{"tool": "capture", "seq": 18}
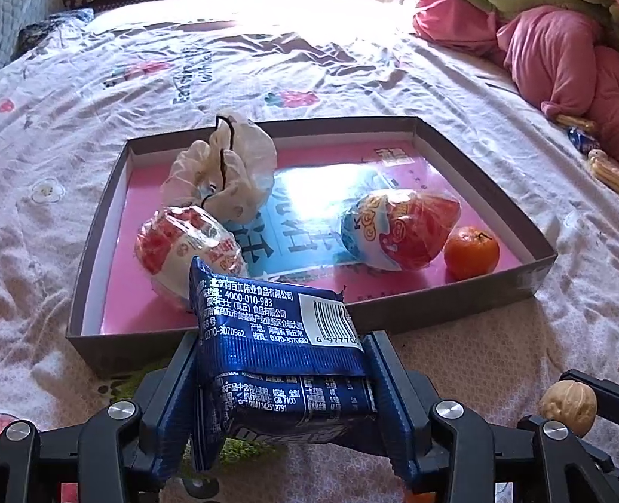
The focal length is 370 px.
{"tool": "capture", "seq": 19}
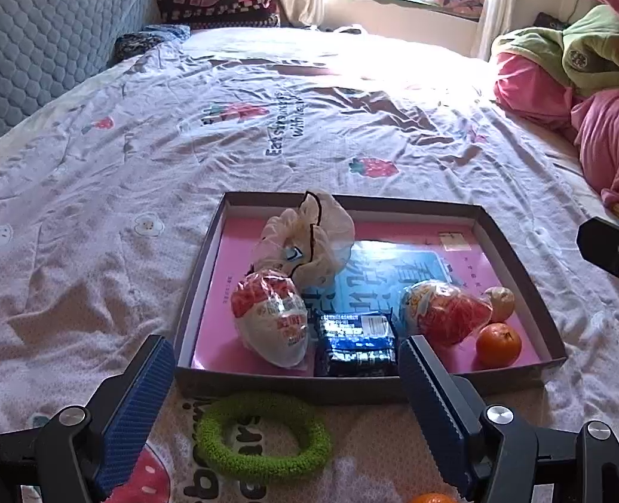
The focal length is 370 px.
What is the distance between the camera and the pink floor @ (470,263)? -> about 0.365 m
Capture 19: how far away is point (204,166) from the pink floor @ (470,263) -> about 0.348 m
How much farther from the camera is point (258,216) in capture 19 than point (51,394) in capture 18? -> 0.246 m
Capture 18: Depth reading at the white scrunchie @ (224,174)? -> about 0.236 m
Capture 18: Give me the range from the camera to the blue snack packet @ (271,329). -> about 0.103 m
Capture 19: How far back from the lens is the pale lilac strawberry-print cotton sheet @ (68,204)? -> about 0.377 m
